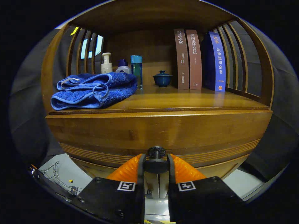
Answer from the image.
Depth estimate for the drawer knob @ x=156, y=161, please. Tell me briefly.
Somewhere near 10.4 centimeters.
which of the spot at x=188, y=86 and the spot at x=172, y=170 does the camera see from farther away
Tell me briefly.
I think the spot at x=188, y=86.
Estimate depth: the spot at x=178, y=175. Tell me briefly.
Close to 7.7 centimeters.
what depth is the spot at x=145, y=56 at
Tell me briefly.
Its depth is about 43.6 centimeters.
How much distance separates the camera from the spot at x=93, y=58? Tell me briefly.
Close to 33.7 centimeters.
how far apart the drawer knob @ x=156, y=161 and the spot at x=161, y=133
Tell me briefly.
Around 4.2 centimeters, point to point.
